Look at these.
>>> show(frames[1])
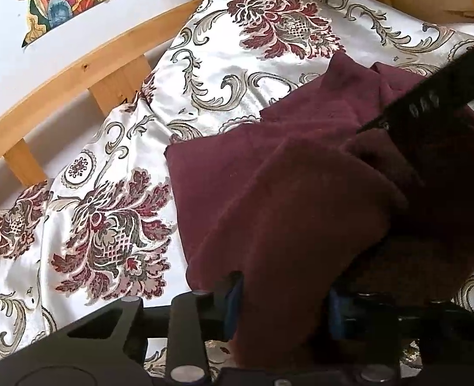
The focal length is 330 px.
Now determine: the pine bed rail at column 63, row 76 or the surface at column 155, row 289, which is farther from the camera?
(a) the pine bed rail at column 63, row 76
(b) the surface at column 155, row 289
a

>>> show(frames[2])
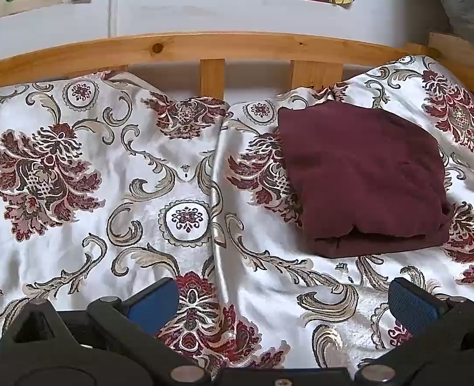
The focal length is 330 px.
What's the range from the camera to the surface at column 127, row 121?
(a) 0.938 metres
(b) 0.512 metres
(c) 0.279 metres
b

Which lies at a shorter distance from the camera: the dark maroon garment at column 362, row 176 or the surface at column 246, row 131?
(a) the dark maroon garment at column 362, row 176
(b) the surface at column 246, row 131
a

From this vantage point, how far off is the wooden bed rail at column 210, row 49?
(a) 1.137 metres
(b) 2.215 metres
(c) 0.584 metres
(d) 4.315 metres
c

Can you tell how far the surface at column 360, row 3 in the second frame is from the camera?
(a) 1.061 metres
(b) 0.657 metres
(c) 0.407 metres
b

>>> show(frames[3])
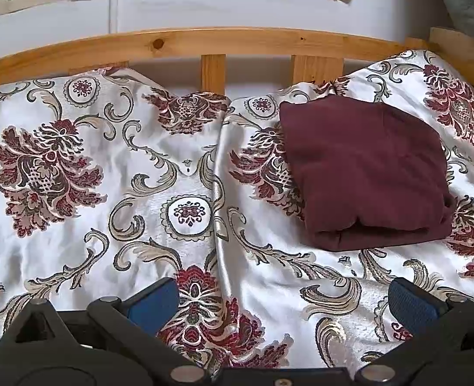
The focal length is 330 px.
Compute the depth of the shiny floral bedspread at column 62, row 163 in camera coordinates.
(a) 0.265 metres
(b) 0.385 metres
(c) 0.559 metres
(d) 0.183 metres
b

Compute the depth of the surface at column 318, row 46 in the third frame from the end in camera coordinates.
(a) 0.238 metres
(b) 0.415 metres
b

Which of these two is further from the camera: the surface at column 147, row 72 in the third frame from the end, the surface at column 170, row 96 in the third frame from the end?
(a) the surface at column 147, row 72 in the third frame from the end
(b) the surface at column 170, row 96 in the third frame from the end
a

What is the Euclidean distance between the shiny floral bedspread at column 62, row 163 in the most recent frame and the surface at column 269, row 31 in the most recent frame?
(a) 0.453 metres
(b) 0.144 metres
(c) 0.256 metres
a

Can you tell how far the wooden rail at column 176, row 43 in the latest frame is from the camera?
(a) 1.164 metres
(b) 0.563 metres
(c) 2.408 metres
b

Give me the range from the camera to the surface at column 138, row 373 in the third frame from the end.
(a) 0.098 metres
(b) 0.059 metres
b

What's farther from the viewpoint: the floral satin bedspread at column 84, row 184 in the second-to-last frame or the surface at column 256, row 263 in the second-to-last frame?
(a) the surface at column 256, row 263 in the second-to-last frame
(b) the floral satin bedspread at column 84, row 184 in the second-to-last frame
b

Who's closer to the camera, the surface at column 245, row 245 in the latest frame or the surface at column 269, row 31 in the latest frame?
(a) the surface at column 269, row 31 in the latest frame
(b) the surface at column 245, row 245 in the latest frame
b

